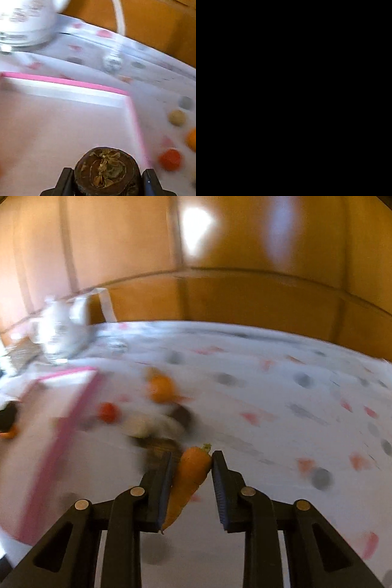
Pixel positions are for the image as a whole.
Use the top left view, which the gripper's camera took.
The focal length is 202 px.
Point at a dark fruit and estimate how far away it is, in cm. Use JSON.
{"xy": [107, 181], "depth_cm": 10.4}
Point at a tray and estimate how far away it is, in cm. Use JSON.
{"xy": [132, 119], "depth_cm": 25.0}
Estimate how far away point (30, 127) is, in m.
0.23
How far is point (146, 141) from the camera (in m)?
0.27
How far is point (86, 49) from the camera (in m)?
0.41
